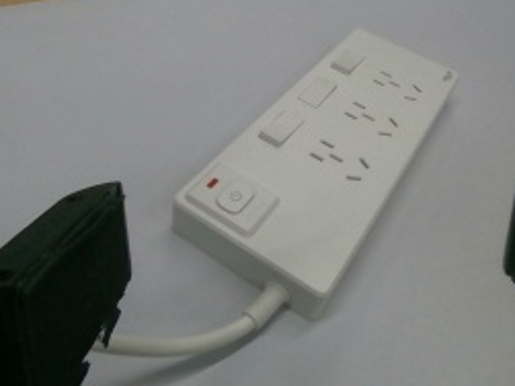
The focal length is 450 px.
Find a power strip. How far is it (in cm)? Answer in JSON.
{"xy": [278, 208], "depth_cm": 21.6}
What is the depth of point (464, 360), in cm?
20.5
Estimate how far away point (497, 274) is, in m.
0.240
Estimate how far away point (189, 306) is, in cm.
20.4
